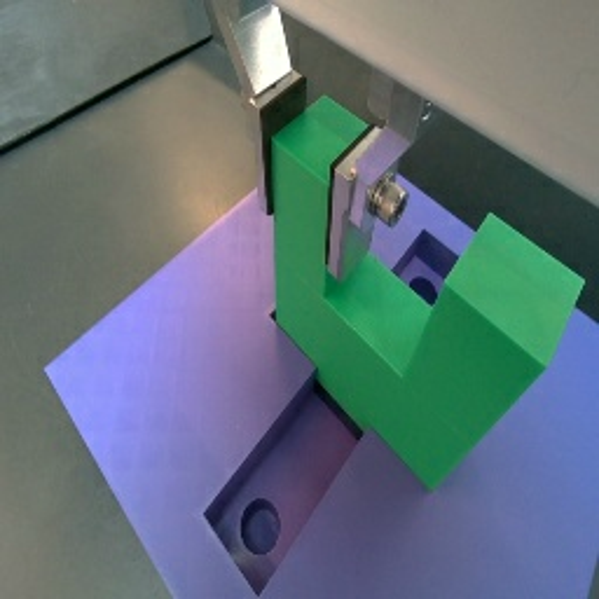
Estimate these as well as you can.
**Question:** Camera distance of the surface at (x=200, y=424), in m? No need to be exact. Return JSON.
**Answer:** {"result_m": 0.17}

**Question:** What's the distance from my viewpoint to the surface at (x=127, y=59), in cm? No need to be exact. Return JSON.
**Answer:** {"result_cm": 39}

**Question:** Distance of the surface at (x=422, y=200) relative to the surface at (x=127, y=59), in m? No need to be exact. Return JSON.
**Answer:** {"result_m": 0.33}

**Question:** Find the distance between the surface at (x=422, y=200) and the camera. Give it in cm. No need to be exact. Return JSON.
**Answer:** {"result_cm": 25}

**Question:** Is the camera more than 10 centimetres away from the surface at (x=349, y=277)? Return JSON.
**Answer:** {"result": true}

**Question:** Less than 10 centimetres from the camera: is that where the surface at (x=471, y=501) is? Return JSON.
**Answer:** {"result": false}

